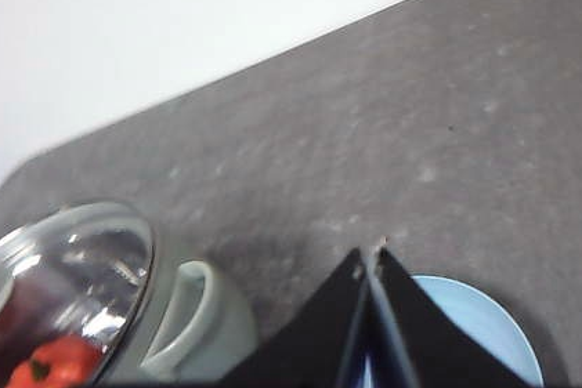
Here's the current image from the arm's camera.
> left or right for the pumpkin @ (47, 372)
left
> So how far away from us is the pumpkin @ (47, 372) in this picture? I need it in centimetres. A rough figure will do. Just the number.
42
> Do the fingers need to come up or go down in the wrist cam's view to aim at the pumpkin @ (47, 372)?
down
